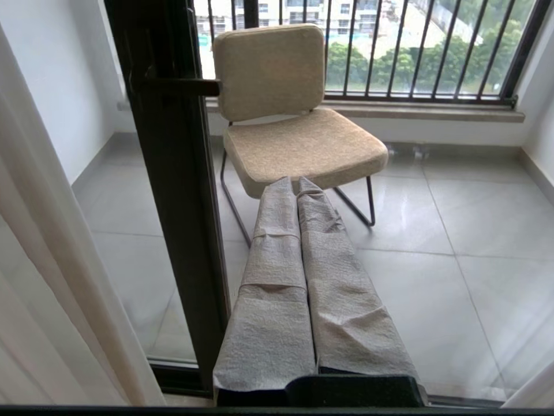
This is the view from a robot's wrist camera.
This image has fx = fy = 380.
1. How far apart are the surface at <450, 35> and the surface at <388, 253> in real space, point to point, in feet?
4.0
2. camera to the surface at <141, 80> longer than camera to the surface at <450, 35>? (yes/no)
no
3. Which lies at a shorter distance from the camera: the surface at <399, 215> or the surface at <246, 48>?
surface at <246, 48>
4. What distance is the surface at <420, 241> from the camera at, in feet?
5.7
